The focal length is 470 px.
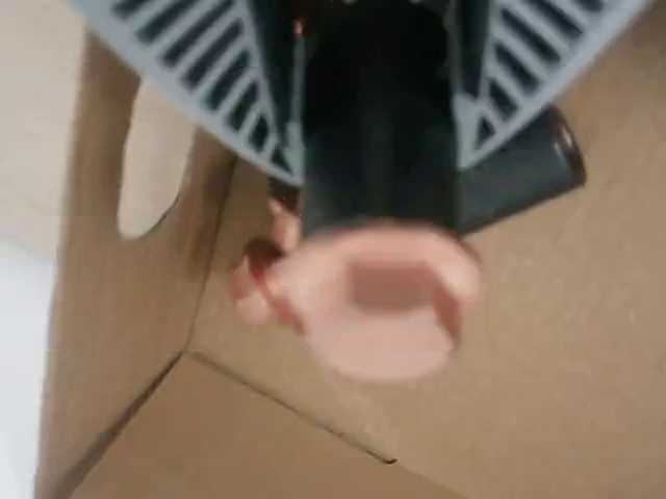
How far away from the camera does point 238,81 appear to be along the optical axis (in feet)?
0.34

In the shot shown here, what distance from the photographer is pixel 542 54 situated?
0.300ft

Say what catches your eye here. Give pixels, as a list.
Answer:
- black sleeve (380, 208)
- cardboard box (136, 344)
